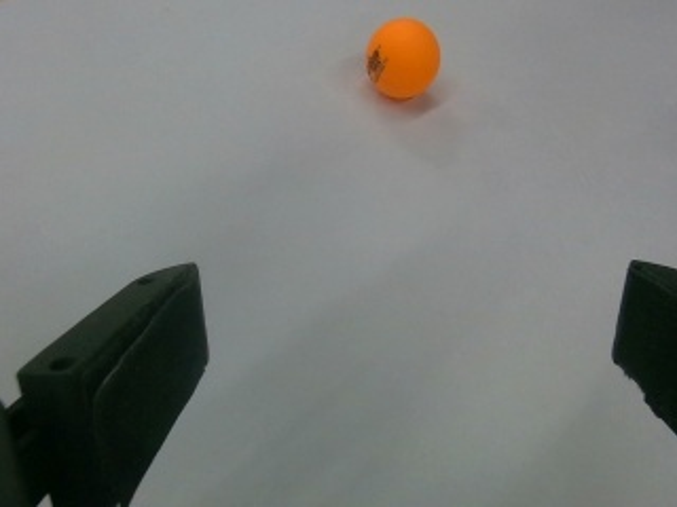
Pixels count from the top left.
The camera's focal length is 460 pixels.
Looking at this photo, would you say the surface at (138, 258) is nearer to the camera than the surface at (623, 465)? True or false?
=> False
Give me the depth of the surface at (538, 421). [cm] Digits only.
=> 16.8
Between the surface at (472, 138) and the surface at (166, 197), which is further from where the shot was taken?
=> surface at (472, 138)
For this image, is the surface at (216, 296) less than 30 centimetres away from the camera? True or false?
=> True
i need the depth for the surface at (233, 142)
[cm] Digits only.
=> 23.2
